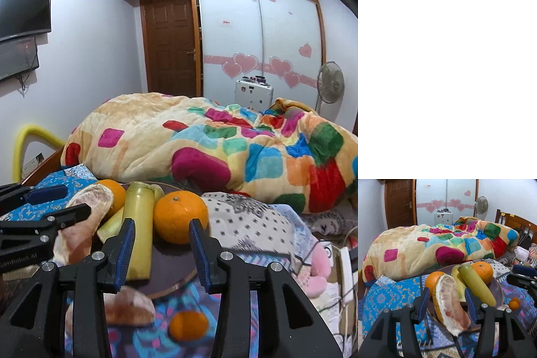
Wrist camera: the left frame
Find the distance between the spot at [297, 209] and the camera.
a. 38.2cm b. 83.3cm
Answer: a
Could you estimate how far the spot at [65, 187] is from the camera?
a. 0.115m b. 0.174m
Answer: b
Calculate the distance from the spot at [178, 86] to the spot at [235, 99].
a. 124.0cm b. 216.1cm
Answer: a
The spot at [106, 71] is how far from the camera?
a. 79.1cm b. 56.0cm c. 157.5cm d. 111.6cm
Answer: c
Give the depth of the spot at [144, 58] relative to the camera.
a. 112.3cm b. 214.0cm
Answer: b
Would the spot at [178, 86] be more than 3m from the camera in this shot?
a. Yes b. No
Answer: b
